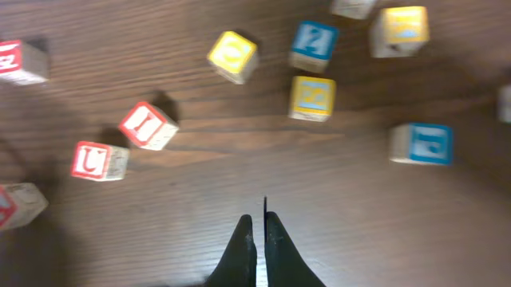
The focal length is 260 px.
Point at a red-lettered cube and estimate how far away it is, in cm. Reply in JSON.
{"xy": [146, 126], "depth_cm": 21.6}
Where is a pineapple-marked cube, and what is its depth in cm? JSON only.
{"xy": [233, 57], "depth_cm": 21.7}
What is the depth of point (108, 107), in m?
0.256
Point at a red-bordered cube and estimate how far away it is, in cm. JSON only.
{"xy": [24, 60], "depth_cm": 23.8}
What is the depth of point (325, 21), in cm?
24.7
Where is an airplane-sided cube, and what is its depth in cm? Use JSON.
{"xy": [421, 140], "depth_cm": 19.8}
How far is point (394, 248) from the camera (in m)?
0.220
